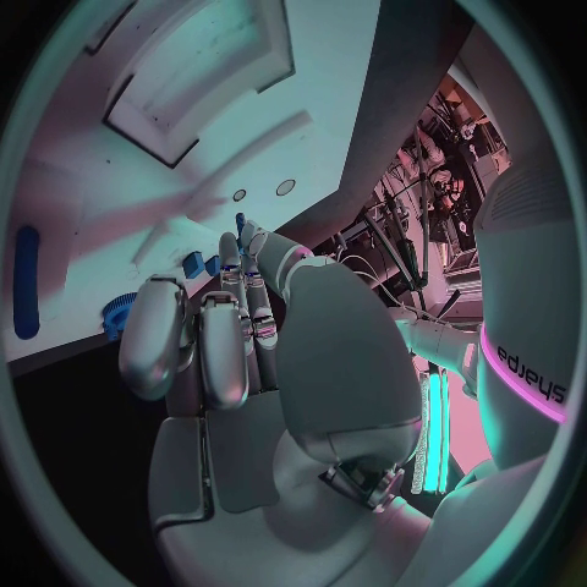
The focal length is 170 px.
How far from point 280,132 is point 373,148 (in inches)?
6.44

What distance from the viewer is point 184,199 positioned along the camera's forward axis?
0.326ft

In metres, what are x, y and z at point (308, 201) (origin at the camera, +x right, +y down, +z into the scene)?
(0.029, -0.109, 0.229)

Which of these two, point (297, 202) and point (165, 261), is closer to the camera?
point (165, 261)

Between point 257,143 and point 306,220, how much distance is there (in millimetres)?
232

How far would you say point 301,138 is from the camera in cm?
10.9

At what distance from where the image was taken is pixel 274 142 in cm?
9.9

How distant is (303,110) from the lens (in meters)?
0.086

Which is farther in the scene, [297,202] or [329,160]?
[297,202]

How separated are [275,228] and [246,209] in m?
0.099

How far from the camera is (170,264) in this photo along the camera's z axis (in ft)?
0.502

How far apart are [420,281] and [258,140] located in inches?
30.13

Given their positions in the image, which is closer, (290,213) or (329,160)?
(329,160)

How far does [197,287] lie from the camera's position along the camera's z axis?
0.282m

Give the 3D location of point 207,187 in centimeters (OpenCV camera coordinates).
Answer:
(-6.1, -6.3, 10.4)

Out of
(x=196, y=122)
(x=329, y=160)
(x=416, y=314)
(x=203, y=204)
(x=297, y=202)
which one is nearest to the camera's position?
(x=196, y=122)

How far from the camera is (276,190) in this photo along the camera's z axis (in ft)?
0.513

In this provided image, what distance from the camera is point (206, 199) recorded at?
0.370 feet

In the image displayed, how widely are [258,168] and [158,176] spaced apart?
7.4cm

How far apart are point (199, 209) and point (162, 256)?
0.197 feet

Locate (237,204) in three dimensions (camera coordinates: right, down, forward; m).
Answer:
(-0.049, -0.067, 0.142)

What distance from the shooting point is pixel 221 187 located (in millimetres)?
111

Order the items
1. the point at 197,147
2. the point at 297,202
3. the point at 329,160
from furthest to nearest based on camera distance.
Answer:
the point at 297,202
the point at 329,160
the point at 197,147
